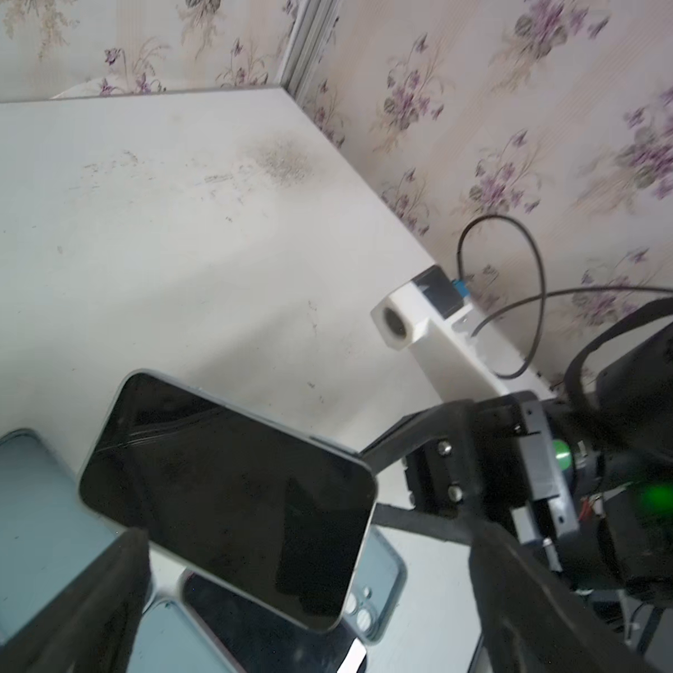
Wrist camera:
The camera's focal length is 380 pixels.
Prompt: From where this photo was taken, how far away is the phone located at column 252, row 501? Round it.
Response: 7 in.

